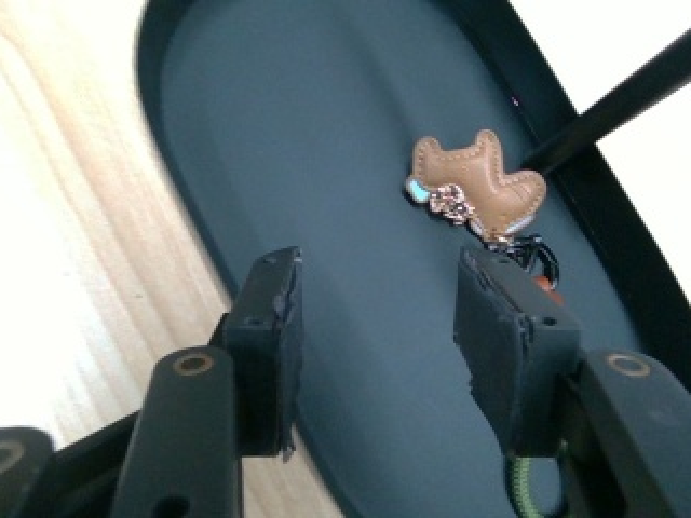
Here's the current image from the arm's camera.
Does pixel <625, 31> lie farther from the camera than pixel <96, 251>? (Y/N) Y
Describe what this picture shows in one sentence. A dark gripper reaches over a dark tray with rounded ends on a light wooden surface, with a tan stitched charm lying inside the tray.
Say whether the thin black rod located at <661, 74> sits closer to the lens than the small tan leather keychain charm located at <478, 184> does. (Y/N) Y
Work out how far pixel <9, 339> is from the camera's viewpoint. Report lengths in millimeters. ~187 mm
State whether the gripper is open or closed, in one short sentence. The gripper is open.
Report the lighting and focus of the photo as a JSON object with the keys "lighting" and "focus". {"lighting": "bright, with overexposed areas at the left and upper right", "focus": "slightly soft"}
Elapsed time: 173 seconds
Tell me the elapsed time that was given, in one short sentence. The elapsed time is 173 seconds.
